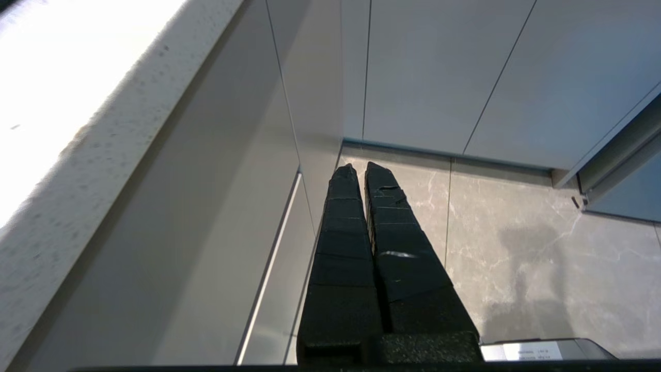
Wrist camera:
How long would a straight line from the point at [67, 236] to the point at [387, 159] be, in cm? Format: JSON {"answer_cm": 105.4}
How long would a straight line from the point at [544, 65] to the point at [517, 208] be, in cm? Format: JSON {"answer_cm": 45.8}
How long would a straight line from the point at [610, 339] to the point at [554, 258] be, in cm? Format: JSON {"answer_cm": 22.4}
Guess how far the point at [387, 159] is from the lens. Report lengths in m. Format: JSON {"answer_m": 1.143}
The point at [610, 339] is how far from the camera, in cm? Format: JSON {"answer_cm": 84.4}
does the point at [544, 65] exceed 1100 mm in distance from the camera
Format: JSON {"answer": false}
